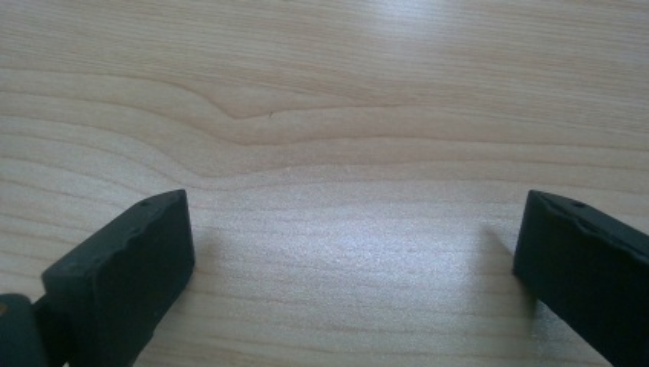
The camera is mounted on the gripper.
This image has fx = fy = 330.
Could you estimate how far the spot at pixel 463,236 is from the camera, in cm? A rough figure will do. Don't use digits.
ten centimetres
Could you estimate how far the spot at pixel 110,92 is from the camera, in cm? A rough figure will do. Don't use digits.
thirteen centimetres
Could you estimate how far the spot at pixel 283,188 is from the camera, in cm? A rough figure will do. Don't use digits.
eleven centimetres
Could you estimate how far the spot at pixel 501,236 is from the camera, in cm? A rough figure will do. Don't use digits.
ten centimetres
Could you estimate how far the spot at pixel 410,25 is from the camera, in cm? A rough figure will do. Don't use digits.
fourteen centimetres
